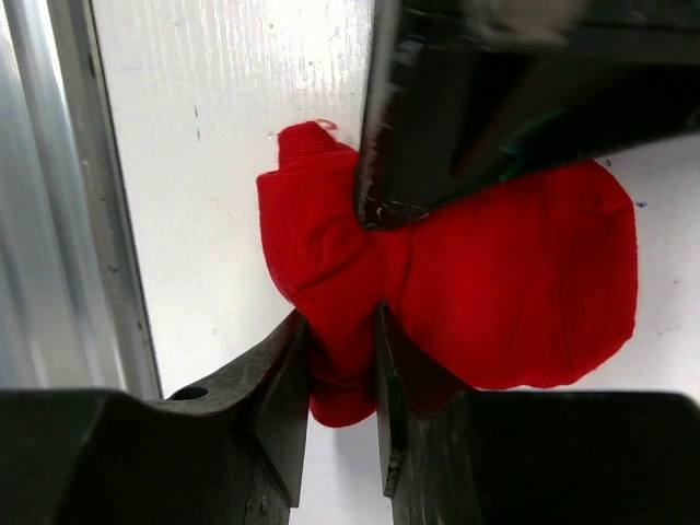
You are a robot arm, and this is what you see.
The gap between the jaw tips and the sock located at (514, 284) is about 6cm.
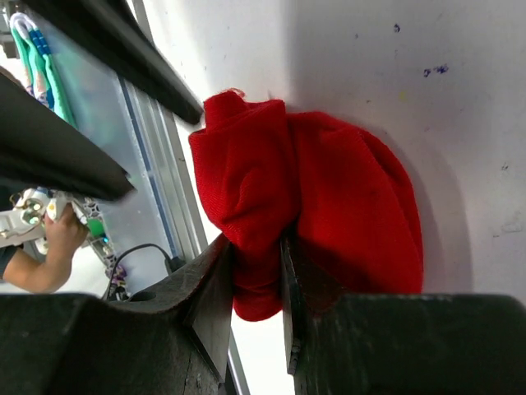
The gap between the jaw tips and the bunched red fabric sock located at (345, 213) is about 6cm.
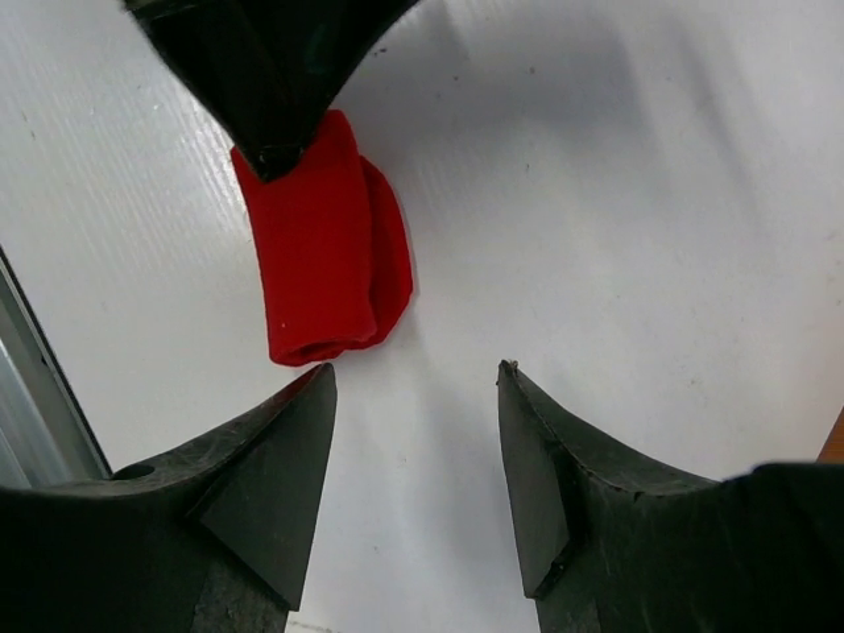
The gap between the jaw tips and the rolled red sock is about 6cm.
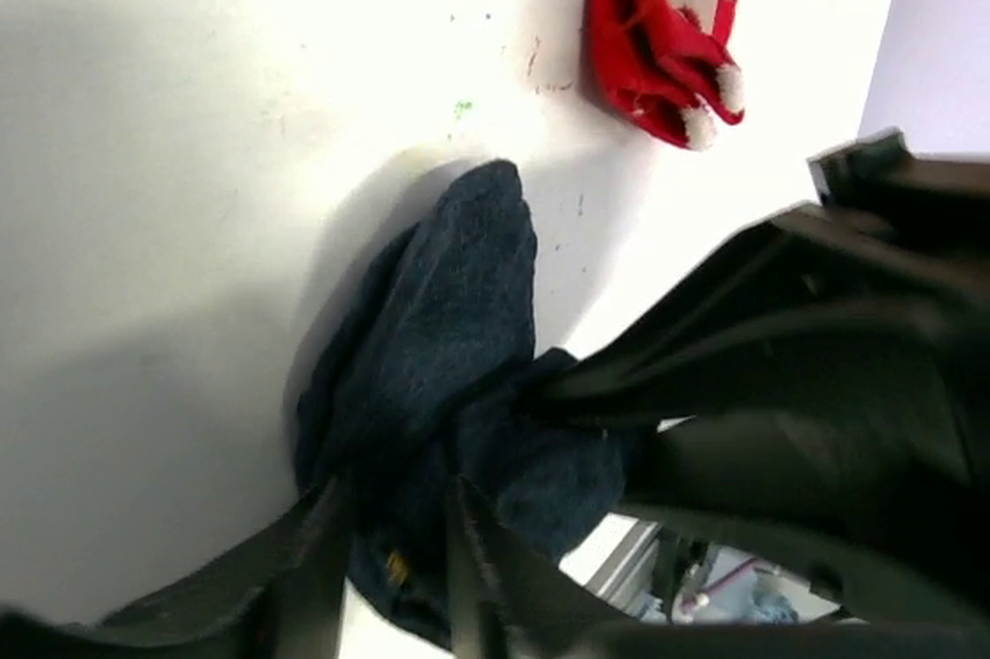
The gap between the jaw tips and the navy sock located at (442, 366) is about 3cm.
